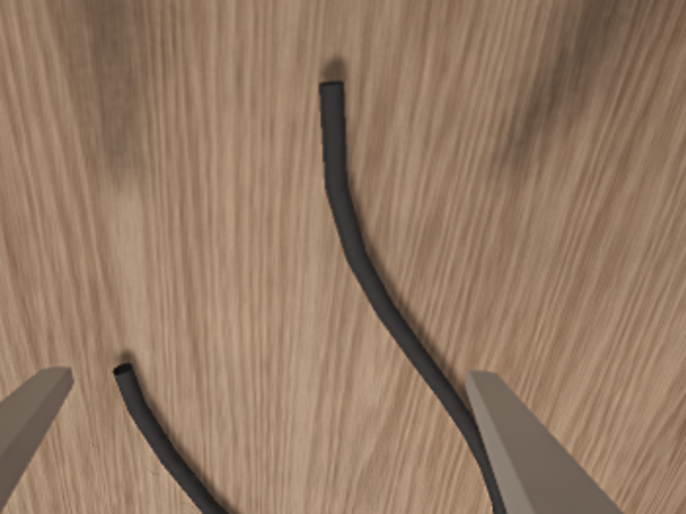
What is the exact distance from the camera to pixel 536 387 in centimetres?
17.3

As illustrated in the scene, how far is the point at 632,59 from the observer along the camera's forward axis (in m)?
0.134

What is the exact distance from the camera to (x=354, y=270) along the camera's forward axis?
147 mm

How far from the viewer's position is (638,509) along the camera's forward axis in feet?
0.653

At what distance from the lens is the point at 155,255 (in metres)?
0.147

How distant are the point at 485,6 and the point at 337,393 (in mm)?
112

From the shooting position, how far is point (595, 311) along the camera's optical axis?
0.163 meters

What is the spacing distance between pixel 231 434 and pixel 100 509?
0.191 ft

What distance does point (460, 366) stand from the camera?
168 millimetres

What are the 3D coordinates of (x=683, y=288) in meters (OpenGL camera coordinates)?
(0.097, -0.009, -0.161)

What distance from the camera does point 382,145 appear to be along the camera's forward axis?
0.455ft

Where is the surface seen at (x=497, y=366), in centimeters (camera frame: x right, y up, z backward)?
(4.7, -3.4, -16.9)

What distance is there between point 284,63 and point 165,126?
0.106ft

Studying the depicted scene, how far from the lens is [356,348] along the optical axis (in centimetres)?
16.3

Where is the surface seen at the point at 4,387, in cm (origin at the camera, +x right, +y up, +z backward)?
(-10.3, -4.0, -16.1)
